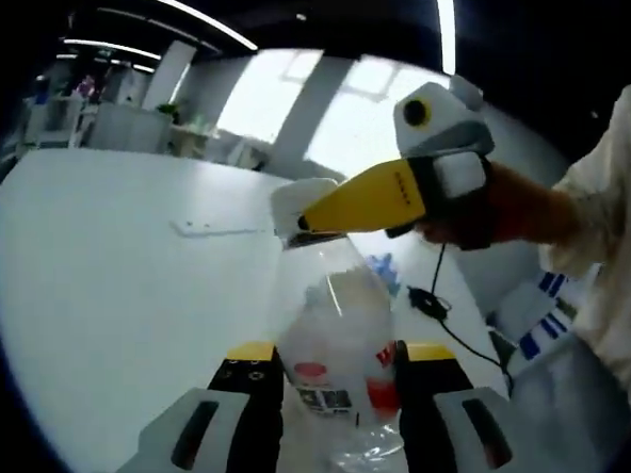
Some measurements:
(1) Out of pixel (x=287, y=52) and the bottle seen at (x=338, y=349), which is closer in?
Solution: the bottle seen at (x=338, y=349)
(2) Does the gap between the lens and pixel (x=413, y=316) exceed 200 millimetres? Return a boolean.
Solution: true
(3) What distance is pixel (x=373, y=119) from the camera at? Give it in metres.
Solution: 2.454 metres
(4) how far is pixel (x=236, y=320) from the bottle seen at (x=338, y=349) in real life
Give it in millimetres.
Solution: 165 millimetres
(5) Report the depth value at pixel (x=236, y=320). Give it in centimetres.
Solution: 20.9 centimetres
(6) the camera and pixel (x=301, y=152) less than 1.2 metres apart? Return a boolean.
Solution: false
